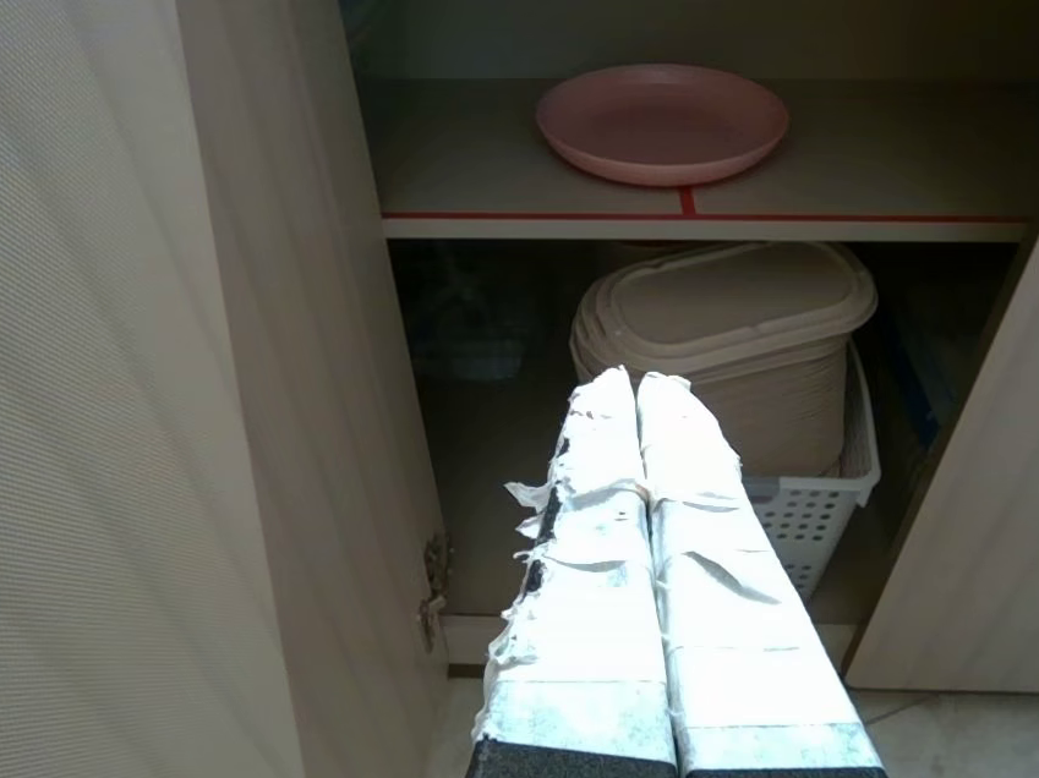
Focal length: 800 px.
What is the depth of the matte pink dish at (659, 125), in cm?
61.6
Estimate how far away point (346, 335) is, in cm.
46.5
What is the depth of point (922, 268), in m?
0.798
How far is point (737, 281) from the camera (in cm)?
63.9
